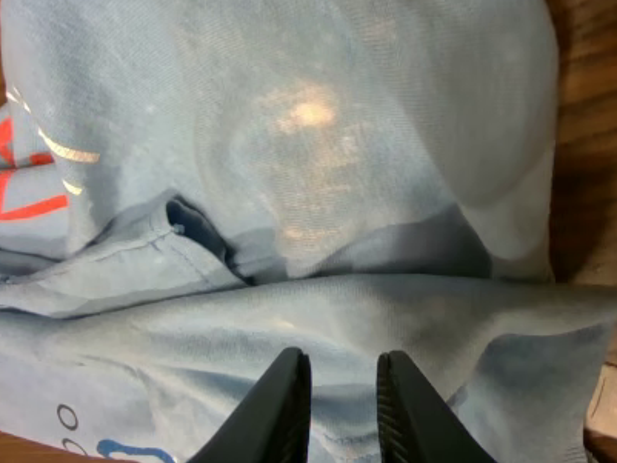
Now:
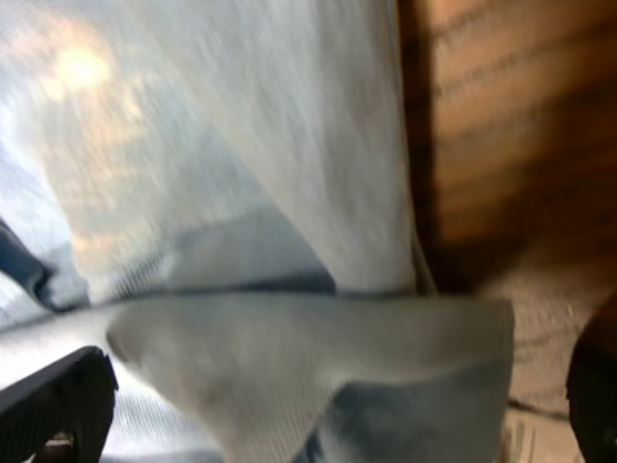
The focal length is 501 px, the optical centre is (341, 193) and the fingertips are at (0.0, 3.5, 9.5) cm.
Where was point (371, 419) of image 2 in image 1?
[506, 360]
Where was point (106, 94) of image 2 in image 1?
[330, 133]
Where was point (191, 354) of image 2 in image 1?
[396, 314]
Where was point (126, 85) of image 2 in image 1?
[347, 129]
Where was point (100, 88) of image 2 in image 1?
[326, 129]
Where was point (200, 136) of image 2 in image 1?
[397, 166]
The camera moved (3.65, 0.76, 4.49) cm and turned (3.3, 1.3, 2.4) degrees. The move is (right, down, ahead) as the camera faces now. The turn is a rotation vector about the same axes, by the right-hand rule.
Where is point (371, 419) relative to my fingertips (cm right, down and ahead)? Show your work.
In image 1: (506, 360)
Lens distortion: small
Corrected for the turn = (506, 360) rotated by (-3.3, -1.3, -2.4) degrees = (504, 384)
Disparity in x = 504 - 371 = 133 px
Pixels from centre = 504 - 341 = 163 px
Depth = (focal length · move right - pixels from centre · move ahead) / disparity = (501 · 3.65 - 163 · 4.49) / 133 = (1828.65 - 731.87) / 133 = 1096.78 / 133 = 8.2 cm
Right of the camera = (x - centre x) · depth / focal length = (371 - 341) · 8.2 / 501 = 0.5 cm
Down from the camera = (y - centre y) · depth / focal length = (419 - 193) · 8.2 / 501 = 3.7 cm
Offset = (right, down, depth) - fingertips = (0.5, 3.7, 8.2) - (0.0, 3.5, 9.5) = (0.5, 0.2, -1.3) cm
Between the fingers? yes
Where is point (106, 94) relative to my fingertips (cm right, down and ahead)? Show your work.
In image 1: (330, 133)
Lens distortion: small
Corrected for the turn = (330, 133) rotated by (-3.3, -1.3, -2.4) degrees = (317, 163)
Disparity in x = 317 - 106 = 211 px
Pixels from centre = 317 - 341 = -24 px
Depth = (focal length · move right - pixels from centre · move ahead) / disparity = (501 · 3.65 - (-24) · 4.49) / 211 = (1828.65 - (-107.76)) / 211 = 1936.41 / 211 = 9.2 cm
Right of the camera = (x - centre x) · depth / focal length = (106 - 341) · 9.2 / 501 = -4.3 cm
Down from the camera = (y - centre y) · depth / focal length = (94 - 193) · 9.2 / 501 = -1.8 cm
Offset = (right, down, depth) - fingertips = (-4.3, -1.8, 9.2) - (0.0, 3.5, 9.5) = (-4.3, -5.3, -0.3) cm
Between the fingers? no
